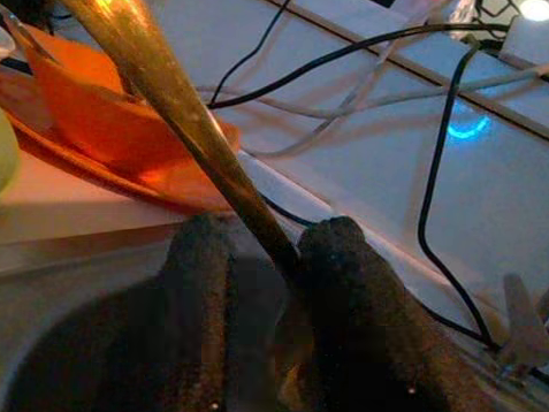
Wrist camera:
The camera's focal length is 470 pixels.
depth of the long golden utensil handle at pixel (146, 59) Looks like 70 mm.
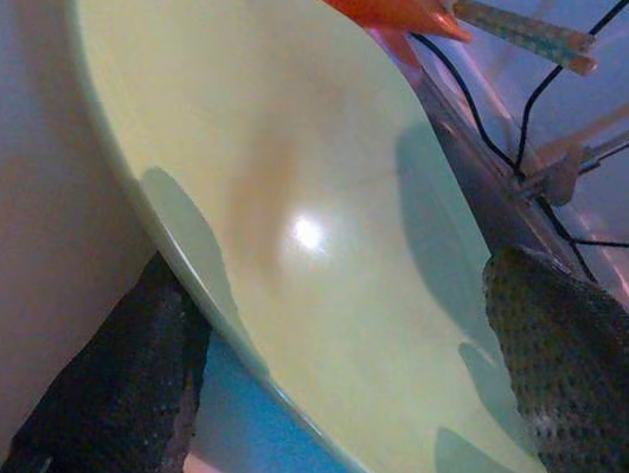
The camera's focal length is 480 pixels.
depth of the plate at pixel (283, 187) Looks like 144 mm.
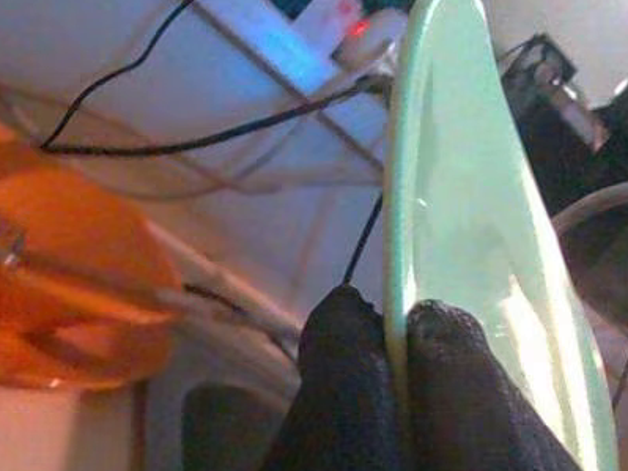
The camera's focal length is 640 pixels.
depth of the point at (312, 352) Looks like 79 mm.
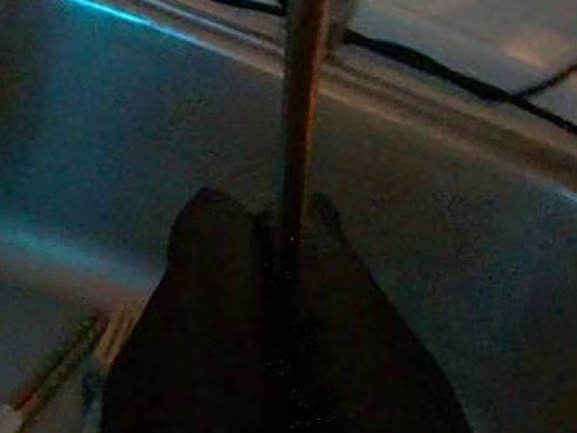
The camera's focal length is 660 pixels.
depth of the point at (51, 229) Looks like 380 mm.
